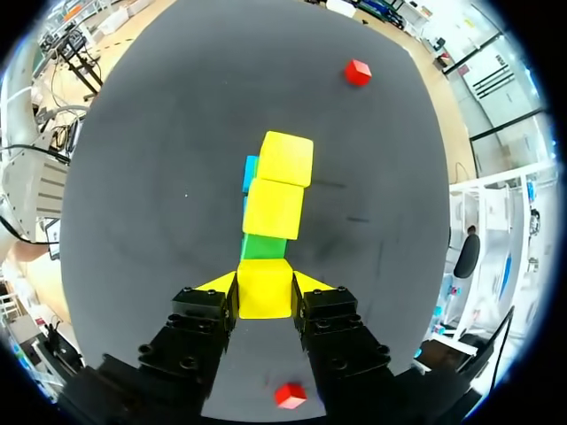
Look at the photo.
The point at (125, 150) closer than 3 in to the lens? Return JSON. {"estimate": false}
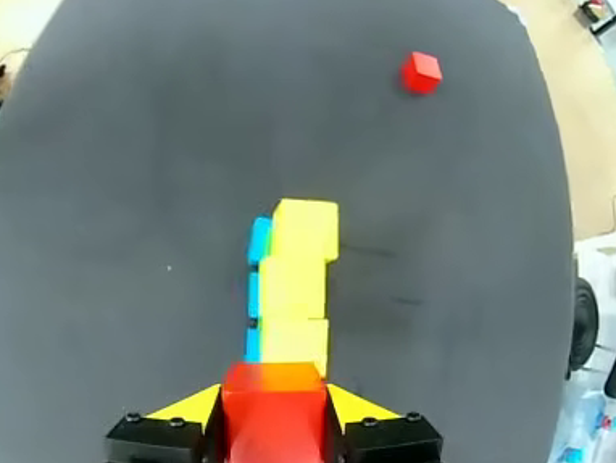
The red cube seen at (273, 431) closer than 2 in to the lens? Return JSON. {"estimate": false}
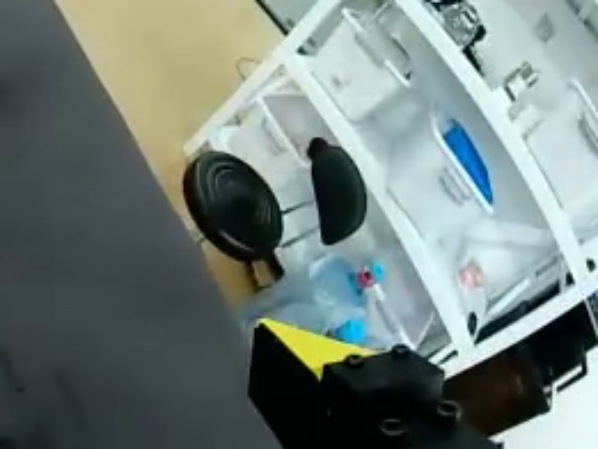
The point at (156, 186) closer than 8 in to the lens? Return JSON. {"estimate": false}
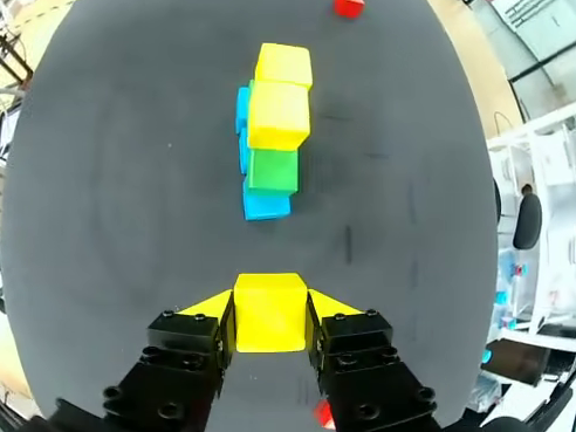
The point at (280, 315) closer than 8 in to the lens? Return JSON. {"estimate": true}
